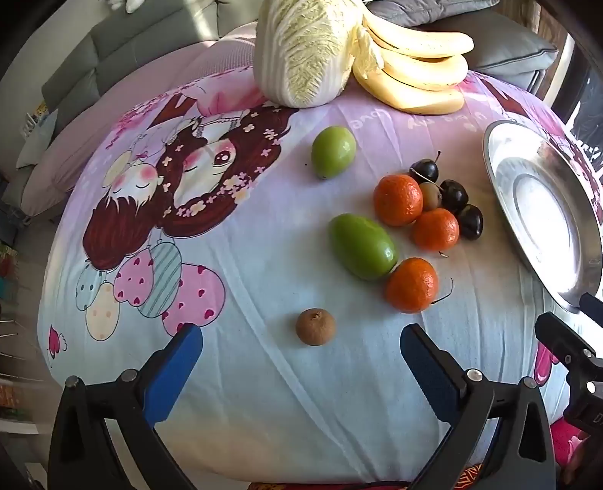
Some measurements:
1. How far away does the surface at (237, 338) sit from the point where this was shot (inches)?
6.2
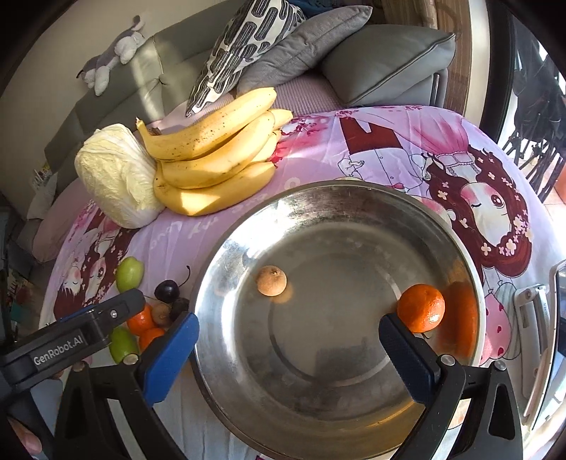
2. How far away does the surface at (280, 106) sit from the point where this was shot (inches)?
15.6
